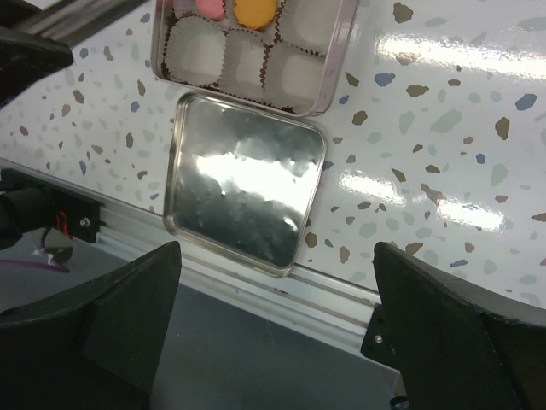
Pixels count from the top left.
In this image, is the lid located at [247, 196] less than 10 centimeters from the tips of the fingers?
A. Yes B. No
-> B
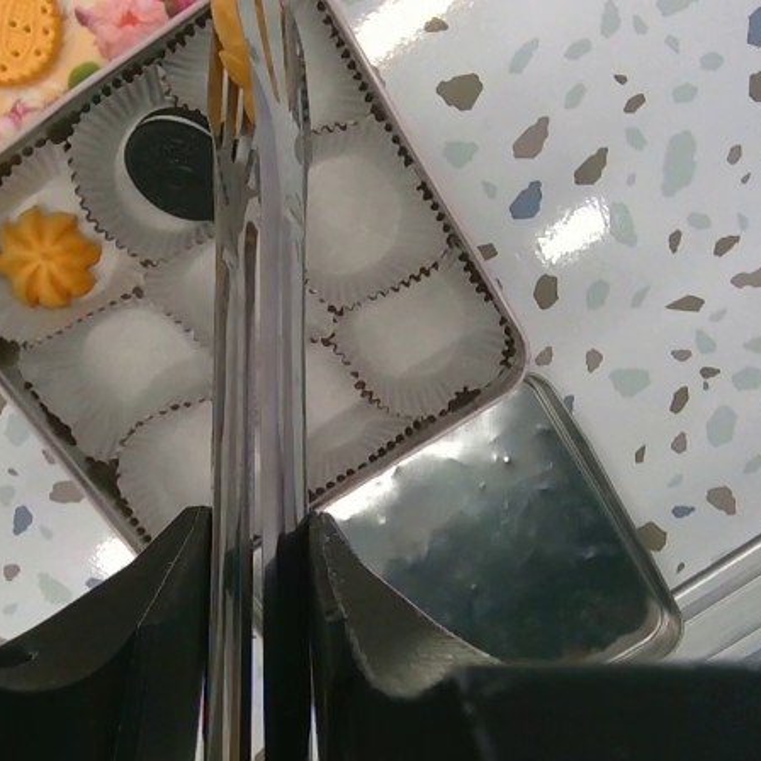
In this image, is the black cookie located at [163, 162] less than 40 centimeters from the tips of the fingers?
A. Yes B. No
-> A
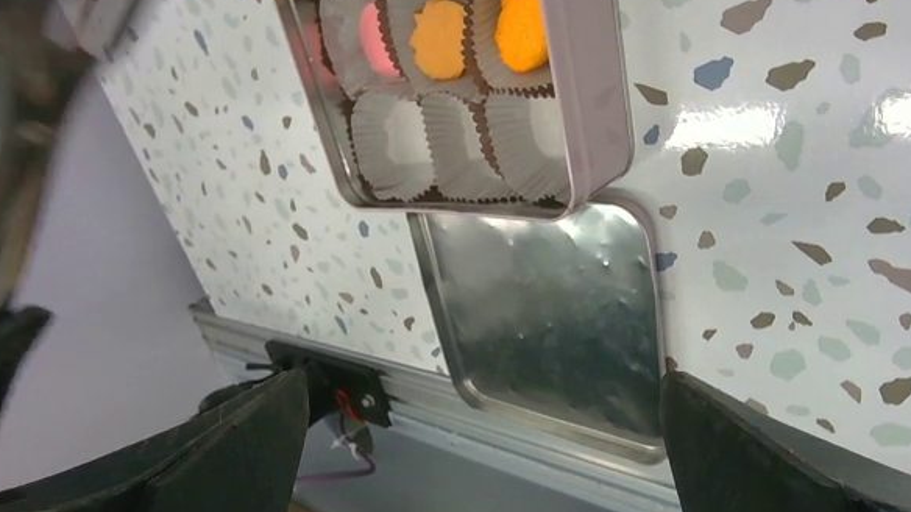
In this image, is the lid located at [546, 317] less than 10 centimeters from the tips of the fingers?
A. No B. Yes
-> A
